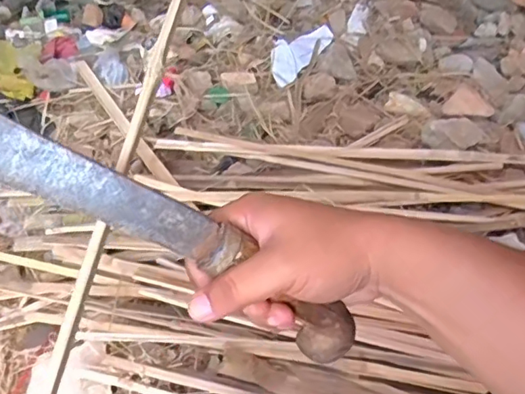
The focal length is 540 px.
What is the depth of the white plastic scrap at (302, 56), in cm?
116.1
